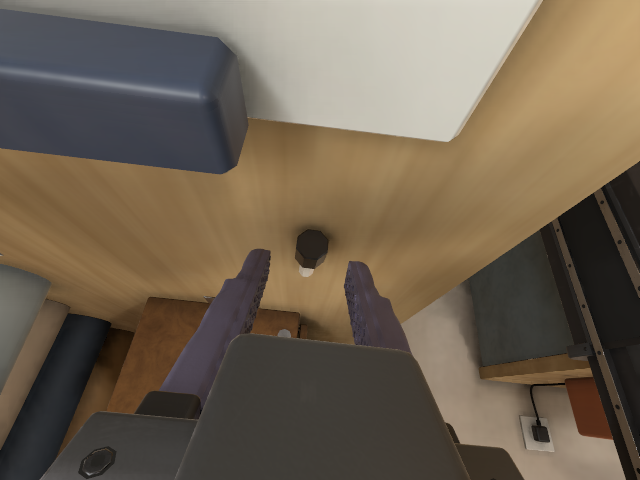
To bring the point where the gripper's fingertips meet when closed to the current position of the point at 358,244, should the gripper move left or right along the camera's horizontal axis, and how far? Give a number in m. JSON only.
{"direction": "right", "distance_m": 0.034}

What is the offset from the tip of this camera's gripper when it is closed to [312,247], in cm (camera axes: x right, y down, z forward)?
(0.2, -1.1, 2.0)

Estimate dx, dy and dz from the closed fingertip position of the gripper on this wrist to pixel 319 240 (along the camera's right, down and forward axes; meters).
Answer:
(0.006, -0.016, 0.023)

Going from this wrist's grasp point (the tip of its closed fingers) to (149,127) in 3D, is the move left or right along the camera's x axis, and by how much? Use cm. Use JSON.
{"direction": "left", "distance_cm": 3.5}

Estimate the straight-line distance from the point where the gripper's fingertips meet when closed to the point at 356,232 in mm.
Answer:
47

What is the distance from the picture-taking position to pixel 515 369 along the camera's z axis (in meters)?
0.78

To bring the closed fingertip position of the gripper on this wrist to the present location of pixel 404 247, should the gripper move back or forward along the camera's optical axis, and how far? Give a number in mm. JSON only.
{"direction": "forward", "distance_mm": 41}

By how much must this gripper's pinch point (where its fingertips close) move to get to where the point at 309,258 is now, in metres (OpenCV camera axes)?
(0.000, -0.005, 0.018)

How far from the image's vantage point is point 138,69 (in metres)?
0.06

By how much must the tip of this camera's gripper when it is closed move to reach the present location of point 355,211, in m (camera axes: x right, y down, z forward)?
(0.028, -0.033, 0.007)

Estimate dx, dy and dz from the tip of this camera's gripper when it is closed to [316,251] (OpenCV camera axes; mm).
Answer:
(4, -9, 20)

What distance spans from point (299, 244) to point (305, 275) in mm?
59

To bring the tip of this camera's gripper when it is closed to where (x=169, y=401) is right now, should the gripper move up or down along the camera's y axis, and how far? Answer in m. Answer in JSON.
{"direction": "down", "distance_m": 0.020}

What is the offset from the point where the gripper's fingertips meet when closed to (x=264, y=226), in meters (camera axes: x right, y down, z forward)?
(-0.031, -0.025, 0.032)

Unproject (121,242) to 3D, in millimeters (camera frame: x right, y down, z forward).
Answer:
(-164, 2, 244)

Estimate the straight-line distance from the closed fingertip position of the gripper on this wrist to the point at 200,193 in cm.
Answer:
7.7

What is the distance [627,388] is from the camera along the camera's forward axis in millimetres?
347

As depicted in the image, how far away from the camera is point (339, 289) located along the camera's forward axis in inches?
11.78
